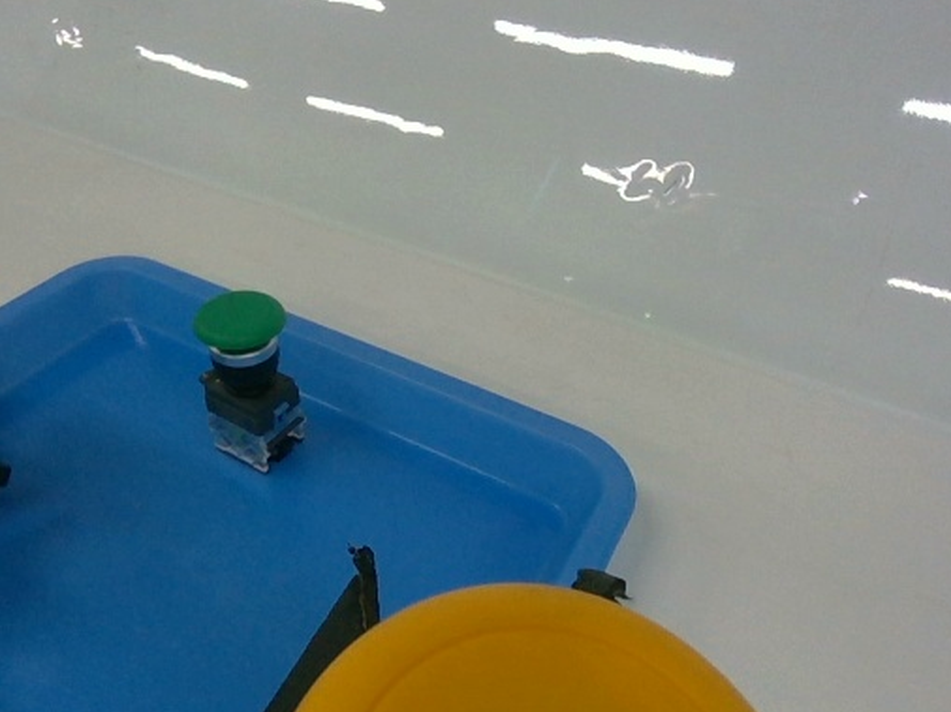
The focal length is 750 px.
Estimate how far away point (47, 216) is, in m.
0.533
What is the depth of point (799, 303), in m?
0.417
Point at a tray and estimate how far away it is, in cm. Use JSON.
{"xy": [23, 682], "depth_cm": 27.0}
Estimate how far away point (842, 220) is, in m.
0.398
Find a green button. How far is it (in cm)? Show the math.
Location: (241, 320)
Endpoints: (194, 322), (284, 322)
Span in the image = 284 - 194 = 90 px
True span ≈ 3.7 cm
Depth = focal length × true span / span in the image = 750 × 3.7 / 90 = 30.8 cm
